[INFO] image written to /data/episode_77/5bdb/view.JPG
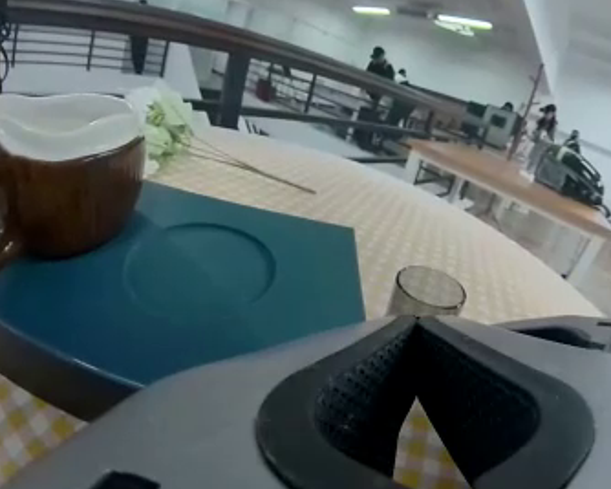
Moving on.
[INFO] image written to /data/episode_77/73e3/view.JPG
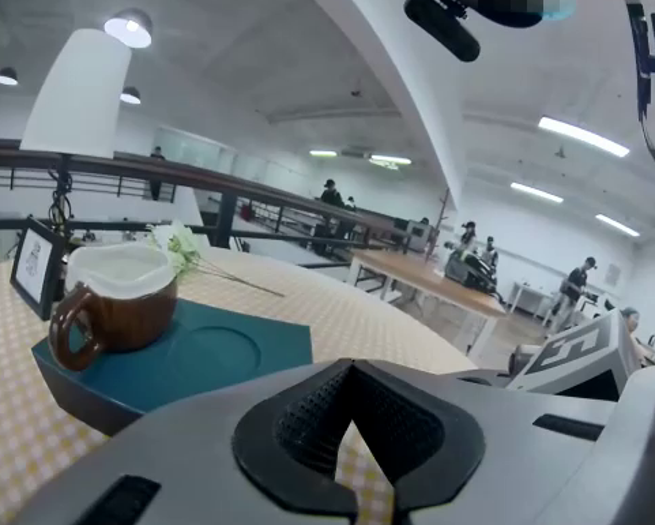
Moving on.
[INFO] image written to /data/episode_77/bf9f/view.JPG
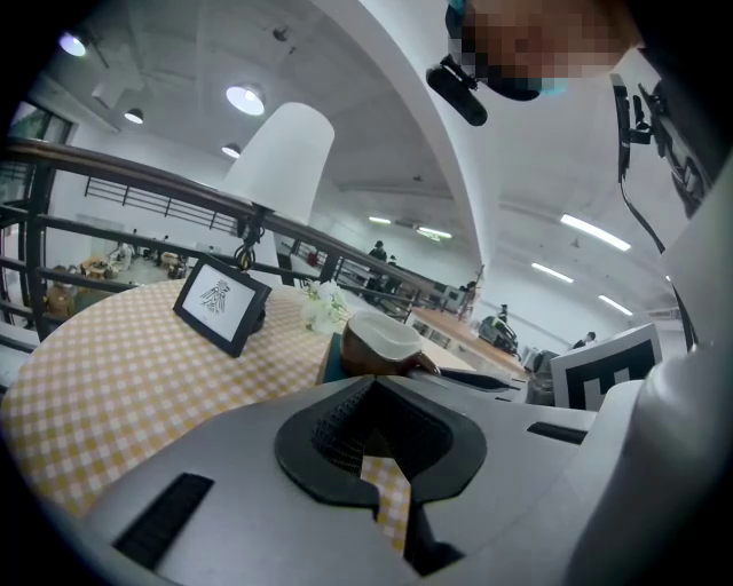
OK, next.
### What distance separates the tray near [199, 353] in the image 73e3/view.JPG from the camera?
0.15 metres

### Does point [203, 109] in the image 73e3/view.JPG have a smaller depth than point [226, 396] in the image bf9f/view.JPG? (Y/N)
N

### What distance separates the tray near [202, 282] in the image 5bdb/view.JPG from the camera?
0.15 metres

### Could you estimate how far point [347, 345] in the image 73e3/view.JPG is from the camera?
0.34 metres

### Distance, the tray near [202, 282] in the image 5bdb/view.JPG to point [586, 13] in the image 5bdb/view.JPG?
5.17 metres

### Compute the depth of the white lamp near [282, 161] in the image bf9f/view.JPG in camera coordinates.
0.18 metres

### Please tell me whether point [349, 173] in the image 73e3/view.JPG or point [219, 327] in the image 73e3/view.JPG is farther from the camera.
point [349, 173] in the image 73e3/view.JPG

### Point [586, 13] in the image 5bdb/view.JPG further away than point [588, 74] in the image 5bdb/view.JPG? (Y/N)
N

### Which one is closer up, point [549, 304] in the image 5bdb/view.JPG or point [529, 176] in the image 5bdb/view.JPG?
point [549, 304] in the image 5bdb/view.JPG

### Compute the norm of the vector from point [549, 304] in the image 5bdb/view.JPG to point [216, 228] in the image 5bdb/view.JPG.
0.37 metres

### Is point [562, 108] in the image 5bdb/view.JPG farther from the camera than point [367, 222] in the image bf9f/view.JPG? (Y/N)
N

